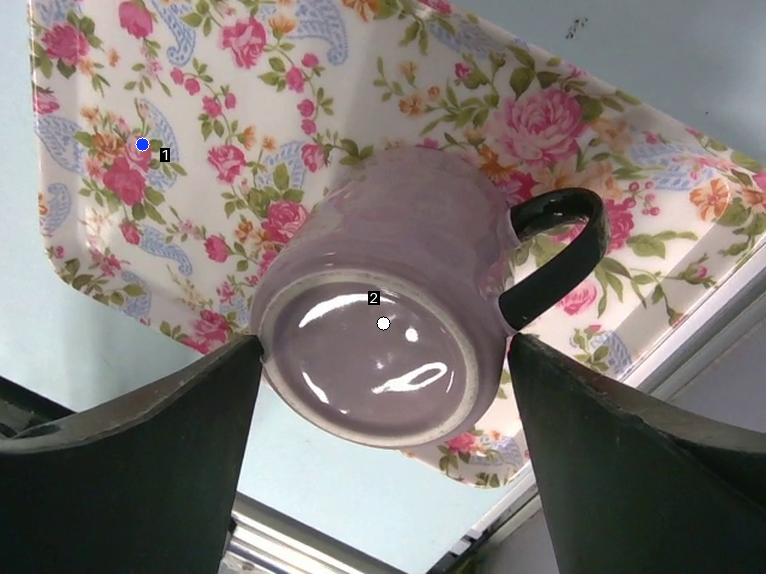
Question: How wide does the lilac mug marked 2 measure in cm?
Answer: 7.4 cm

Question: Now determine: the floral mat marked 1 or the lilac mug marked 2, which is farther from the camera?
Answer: the floral mat

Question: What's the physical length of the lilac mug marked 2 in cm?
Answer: 11.1 cm

